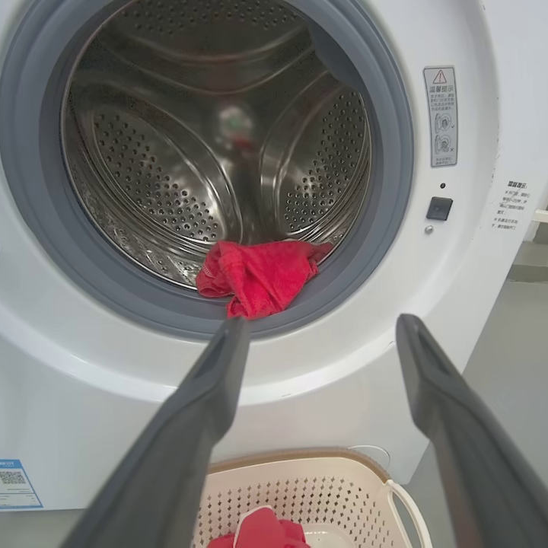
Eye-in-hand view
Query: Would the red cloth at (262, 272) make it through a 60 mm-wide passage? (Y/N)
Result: N.
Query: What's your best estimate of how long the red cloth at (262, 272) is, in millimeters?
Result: 118
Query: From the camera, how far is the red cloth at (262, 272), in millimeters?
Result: 391
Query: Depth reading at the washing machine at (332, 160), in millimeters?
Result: 684
